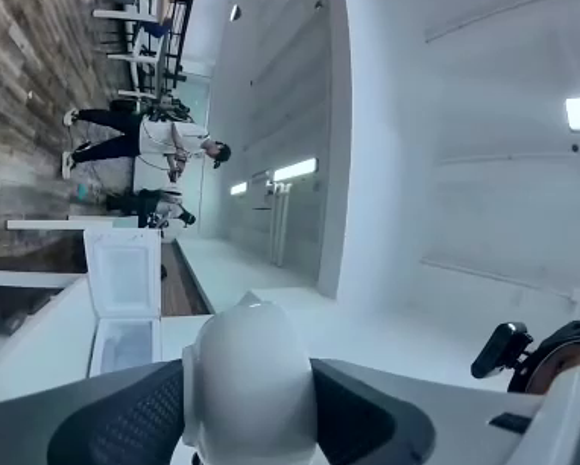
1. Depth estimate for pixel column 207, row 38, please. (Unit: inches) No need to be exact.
The depth is 179 in.
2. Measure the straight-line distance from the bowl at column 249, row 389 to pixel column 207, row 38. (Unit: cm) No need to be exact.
694 cm
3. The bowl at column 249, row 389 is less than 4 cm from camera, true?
no
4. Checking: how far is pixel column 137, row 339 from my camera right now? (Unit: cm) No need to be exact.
75 cm, roughly.
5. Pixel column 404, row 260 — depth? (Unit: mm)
Somewhere near 1849 mm.
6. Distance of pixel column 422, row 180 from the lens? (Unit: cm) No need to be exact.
About 193 cm from the camera.
